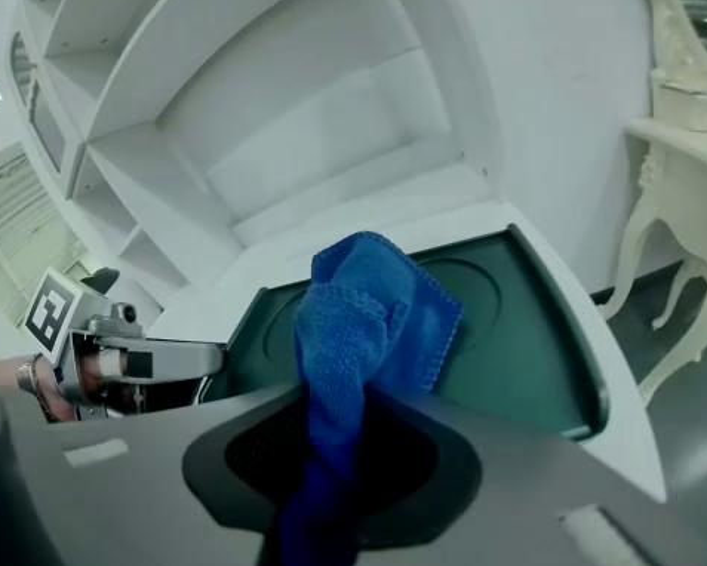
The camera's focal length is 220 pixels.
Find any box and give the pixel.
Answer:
(x=522, y=344)
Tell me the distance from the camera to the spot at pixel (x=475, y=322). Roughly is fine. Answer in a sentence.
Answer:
The spot at pixel (x=475, y=322) is at a depth of 117 mm.
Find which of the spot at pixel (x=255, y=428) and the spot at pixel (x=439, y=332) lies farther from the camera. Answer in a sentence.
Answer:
Of the two, the spot at pixel (x=255, y=428) and the spot at pixel (x=439, y=332), the farther is the spot at pixel (x=439, y=332).
